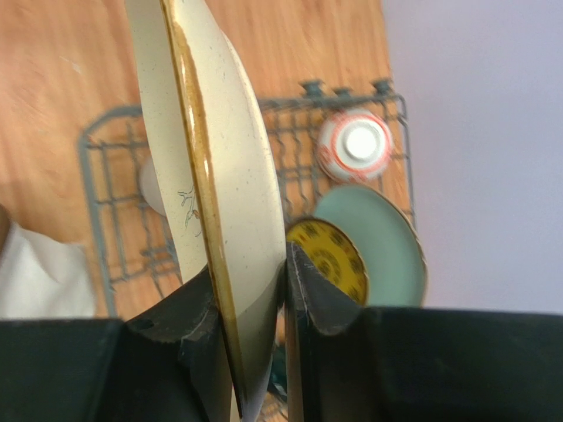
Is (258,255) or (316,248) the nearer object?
(258,255)

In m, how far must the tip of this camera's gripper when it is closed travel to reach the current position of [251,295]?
0.052

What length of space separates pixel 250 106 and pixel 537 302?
0.608 meters

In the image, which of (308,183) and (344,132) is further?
(308,183)

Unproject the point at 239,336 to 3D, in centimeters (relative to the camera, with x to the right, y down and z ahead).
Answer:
(-1.1, 3.1, 9.3)

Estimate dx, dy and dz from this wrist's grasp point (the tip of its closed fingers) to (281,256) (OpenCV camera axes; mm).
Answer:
(9, -3, -34)

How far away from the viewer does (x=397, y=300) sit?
0.459 m

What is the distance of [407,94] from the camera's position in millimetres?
639

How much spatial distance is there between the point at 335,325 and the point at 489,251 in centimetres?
60.9

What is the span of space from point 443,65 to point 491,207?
22.4 centimetres

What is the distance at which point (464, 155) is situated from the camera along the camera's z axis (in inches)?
23.11

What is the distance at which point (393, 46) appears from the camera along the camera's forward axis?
636 millimetres

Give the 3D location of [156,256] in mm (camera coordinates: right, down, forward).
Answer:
(-152, 55, 452)

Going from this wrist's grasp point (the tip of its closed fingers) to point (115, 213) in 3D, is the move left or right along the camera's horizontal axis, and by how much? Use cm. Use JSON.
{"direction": "left", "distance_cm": 18.0}

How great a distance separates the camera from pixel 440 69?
0.583 m

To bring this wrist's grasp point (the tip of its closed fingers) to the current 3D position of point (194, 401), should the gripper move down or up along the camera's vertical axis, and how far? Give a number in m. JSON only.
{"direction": "down", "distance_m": 0.018}

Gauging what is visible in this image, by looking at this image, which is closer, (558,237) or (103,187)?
(103,187)

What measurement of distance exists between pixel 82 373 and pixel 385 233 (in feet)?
1.472

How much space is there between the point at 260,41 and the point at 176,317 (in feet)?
1.663

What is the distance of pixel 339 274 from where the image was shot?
0.483m

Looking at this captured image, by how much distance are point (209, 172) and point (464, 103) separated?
58.4 cm

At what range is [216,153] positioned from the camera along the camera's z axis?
0.082 metres

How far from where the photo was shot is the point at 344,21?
0.593m

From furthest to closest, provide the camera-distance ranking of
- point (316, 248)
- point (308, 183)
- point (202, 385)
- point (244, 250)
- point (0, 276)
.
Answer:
point (308, 183), point (316, 248), point (0, 276), point (244, 250), point (202, 385)

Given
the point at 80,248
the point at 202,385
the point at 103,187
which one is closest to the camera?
the point at 202,385

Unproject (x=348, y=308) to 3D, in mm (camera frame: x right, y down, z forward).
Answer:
(15, 22, 85)

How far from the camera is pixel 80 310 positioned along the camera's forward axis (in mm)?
360
